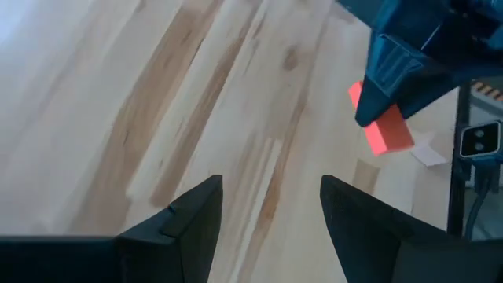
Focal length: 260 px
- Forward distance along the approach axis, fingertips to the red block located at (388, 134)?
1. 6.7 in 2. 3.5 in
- 2.
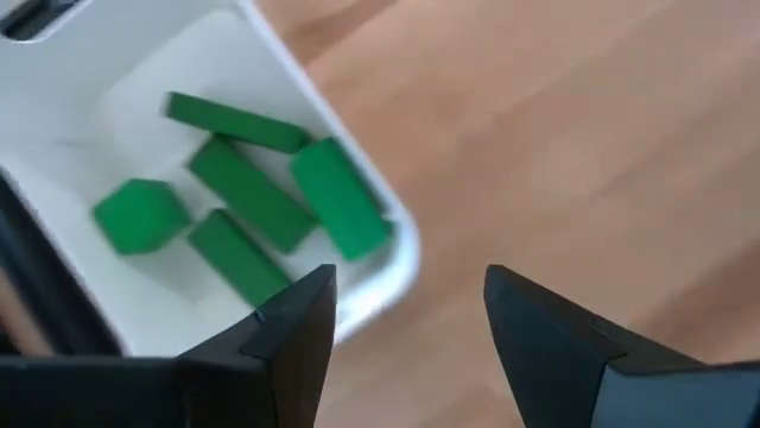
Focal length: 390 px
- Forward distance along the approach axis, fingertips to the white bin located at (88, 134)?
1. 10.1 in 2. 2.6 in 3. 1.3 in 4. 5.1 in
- 4.
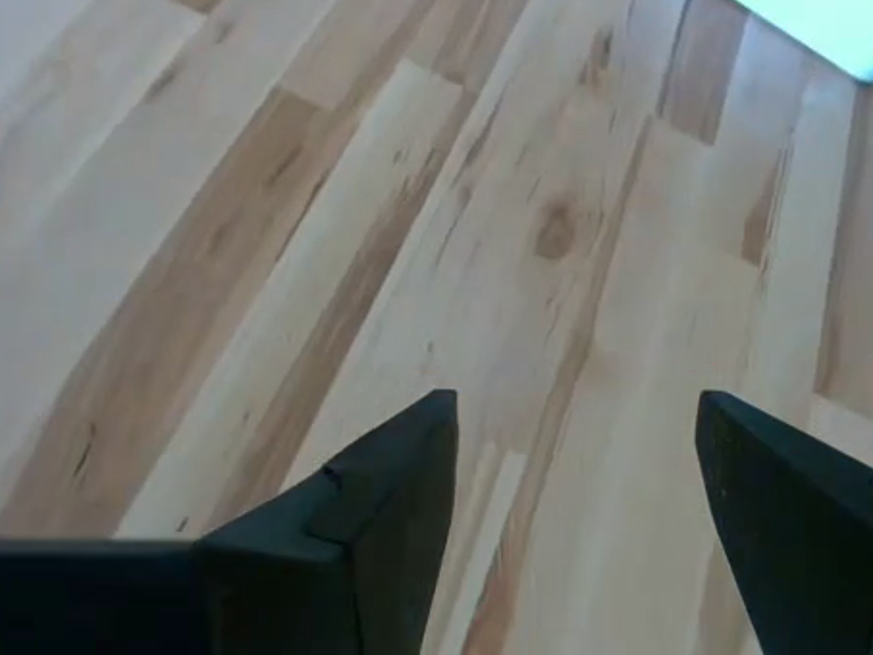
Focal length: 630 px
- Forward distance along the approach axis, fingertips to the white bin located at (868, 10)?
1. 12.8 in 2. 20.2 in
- 1.
